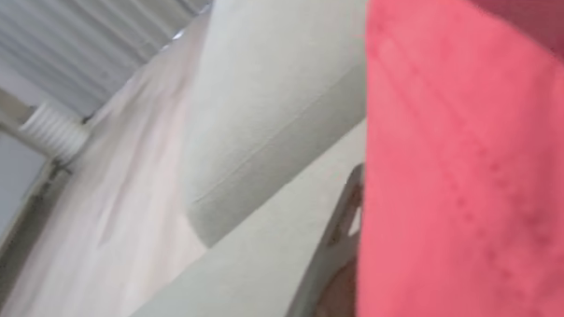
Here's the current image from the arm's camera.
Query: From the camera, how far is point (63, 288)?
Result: Around 1.90 m.
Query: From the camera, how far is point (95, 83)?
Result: Around 4.02 m.
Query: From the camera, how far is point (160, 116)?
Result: Around 2.50 m.
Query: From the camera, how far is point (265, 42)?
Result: Around 0.65 m.
